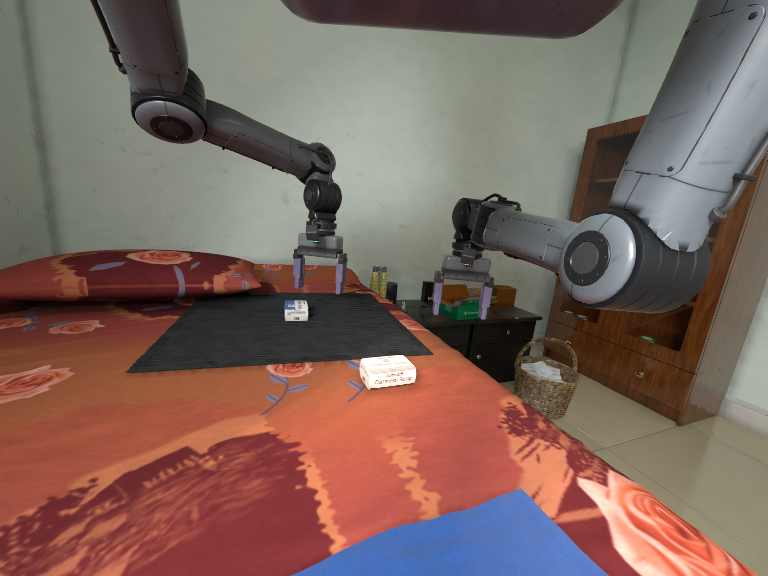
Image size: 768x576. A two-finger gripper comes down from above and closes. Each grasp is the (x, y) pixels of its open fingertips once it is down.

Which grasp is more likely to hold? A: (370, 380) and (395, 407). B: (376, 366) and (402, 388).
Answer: B

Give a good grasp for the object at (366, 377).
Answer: [[356, 368], [378, 392]]

